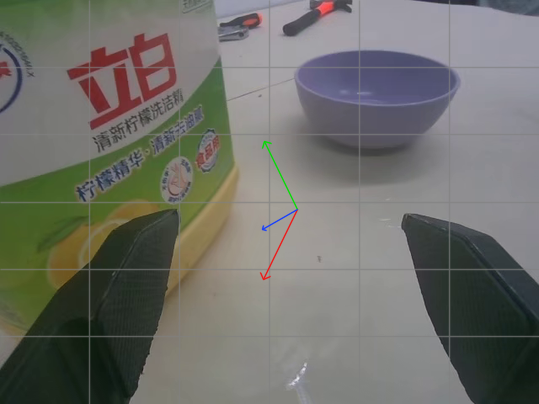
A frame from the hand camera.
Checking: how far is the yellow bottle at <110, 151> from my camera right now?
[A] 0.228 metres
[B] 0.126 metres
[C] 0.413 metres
[B]

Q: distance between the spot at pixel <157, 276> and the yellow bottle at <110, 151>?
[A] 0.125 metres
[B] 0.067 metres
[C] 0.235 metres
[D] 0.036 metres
[B]

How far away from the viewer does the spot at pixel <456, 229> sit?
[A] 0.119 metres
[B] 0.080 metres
[B]

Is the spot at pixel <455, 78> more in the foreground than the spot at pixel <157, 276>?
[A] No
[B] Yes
[A]

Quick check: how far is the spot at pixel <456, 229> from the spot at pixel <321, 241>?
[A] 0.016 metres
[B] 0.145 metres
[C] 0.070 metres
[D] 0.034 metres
[B]

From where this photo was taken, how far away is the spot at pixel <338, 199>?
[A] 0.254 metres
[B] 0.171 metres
[A]

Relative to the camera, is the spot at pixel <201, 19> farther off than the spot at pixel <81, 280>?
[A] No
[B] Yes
[B]

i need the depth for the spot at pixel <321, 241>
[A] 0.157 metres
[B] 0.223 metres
[B]

